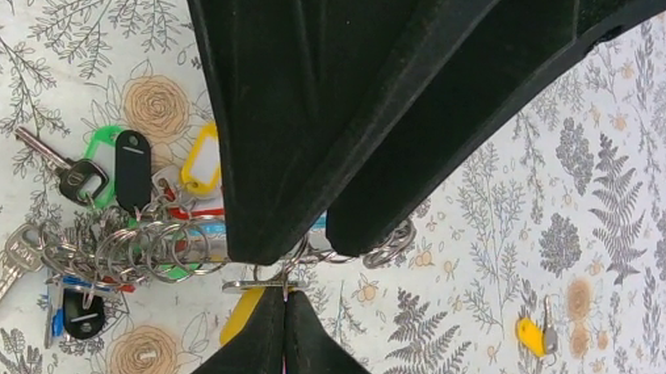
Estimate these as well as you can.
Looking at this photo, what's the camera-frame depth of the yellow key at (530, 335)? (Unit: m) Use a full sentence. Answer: The camera depth at the yellow key at (530, 335) is 0.449 metres.
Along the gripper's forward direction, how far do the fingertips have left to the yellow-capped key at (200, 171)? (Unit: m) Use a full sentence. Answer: For the fingertips to be even with the yellow-capped key at (200, 171), the arm must advance 0.143 metres.
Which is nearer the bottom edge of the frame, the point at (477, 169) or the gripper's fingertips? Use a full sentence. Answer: The gripper's fingertips are nearer the bottom of the frame than the point at (477, 169).
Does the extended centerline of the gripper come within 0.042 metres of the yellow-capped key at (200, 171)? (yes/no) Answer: no
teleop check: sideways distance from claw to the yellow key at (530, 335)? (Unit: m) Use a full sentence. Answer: Lining my fingers up with the yellow key at (530, 335) takes a sideways move of 0.212 metres to the right.
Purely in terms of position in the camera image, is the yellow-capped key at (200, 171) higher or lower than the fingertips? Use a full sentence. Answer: The yellow-capped key at (200, 171) is higher in the camera image.
